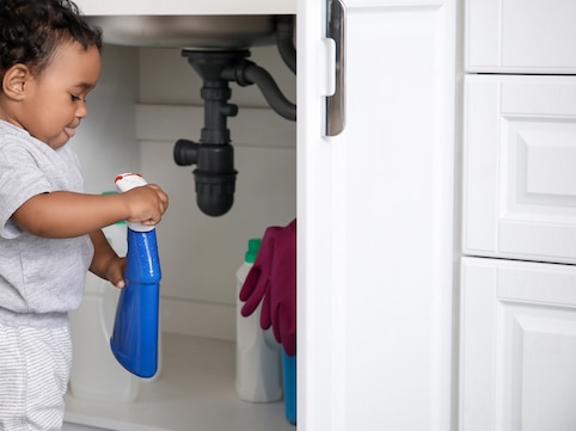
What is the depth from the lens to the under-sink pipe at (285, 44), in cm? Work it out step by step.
Opposite edges: (291, 15), (293, 74)
Actual span parallel to the image plane ≈ 9.8 cm
Span in pixels = √((293 - 291)² + (74 - 15)²) = 59 px
Focal length ≈ 1620 px
Depth = focal length × actual span / span in pixels = 1620 × 9.8 / 59 = 269.1 cm
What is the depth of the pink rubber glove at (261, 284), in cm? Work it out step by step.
Opposite edges: (277, 226), (262, 329)
Actual span parallel to the image plane ≈ 17.6 cm
Span in pixels = √((277 - 262)² + (329 - 226)²) = 104 px
Depth = focal length × actual span / span in pixels = 1620 × 17.6 / 104 = 274.2 cm
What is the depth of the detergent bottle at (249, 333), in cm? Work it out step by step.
Opposite edges: (259, 238), (259, 403)
Actual span parallel to the image plane ≈ 29.4 cm
Span in pixels = 403 - 238 = 165 px
Depth = focal length × actual span / span in pixels = 1620 × 29.4 / 165 = 288.7 cm
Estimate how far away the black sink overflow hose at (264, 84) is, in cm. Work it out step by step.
Opposite edges: (223, 70), (296, 119)
Actual span parallel to the image plane ≈ 15.2 cm
Span in pixels = √((296 - 223)² + (119 - 70)²) = 88 px
Depth = focal length × actual span / span in pixels = 1620 × 15.2 / 88 = 279.8 cm
